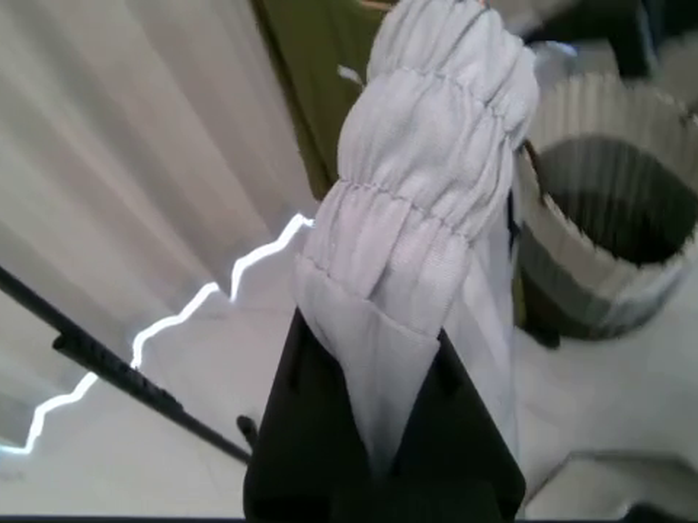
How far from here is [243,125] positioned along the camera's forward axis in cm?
133.6

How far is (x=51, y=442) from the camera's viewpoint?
139.5 centimetres

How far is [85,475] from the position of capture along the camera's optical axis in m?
1.298

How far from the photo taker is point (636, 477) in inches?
30.31

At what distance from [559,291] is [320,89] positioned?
668mm

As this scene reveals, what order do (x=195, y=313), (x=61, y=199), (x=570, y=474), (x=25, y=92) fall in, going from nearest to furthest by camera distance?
(x=570, y=474) < (x=25, y=92) < (x=61, y=199) < (x=195, y=313)

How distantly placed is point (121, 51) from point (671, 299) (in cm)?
142.7

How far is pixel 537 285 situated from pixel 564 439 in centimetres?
34.1

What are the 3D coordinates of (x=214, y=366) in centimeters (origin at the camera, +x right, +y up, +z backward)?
(-41.2, -32.4, -142.2)

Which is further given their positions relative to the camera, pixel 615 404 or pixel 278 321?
pixel 278 321

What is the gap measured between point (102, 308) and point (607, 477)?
53.12 inches

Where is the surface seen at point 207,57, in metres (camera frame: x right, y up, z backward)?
(-0.357, 0.516, -1.167)

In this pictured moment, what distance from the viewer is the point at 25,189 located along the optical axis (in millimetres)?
1086

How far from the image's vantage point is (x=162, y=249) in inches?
55.71

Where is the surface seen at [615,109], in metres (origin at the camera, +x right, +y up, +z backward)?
(0.591, 0.338, -1.092)

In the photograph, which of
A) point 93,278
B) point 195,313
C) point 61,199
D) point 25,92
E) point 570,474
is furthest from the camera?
point 195,313

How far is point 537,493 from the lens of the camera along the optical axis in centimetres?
79.3

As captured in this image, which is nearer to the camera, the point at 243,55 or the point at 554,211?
the point at 554,211

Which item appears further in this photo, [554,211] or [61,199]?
[61,199]

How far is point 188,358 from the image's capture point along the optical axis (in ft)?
4.830

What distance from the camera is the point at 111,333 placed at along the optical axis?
1446 mm

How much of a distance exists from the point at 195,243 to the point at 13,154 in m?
0.546

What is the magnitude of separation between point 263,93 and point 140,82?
0.338m
